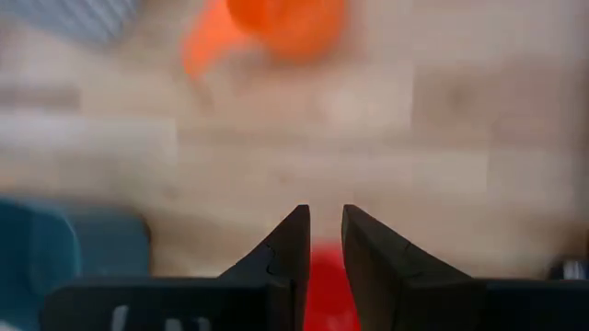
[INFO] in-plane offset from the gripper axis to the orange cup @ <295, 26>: 0.5 inches left and 3.1 inches up.
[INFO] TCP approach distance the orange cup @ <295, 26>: 7.0 inches.
